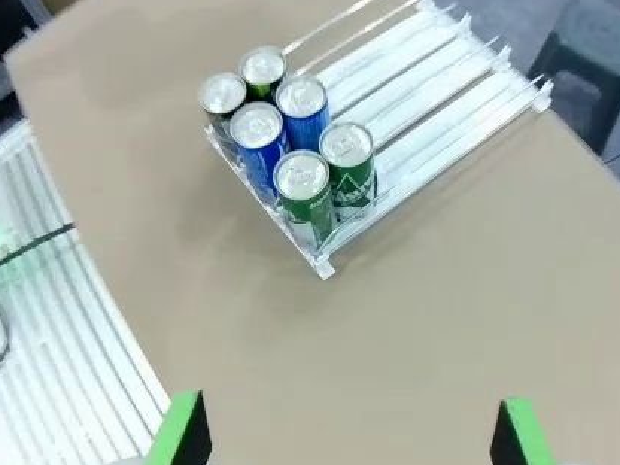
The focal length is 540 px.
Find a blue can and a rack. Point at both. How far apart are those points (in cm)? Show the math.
Blue can: pixel (300, 96), depth: about 51.5 cm
Rack: pixel (432, 88), depth: about 66.9 cm
Difference across the image: about 17.2 cm
Depth difference = 66.9 - 51.5 = 15.4 cm
Distance = sqrt(difference across the image^2 + depth difference^2) = sqrt(17.2^2 + 15.4^2) = 23.1 cm
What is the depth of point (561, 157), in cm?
63.1
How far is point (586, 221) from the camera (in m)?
0.601
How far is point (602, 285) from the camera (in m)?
0.574
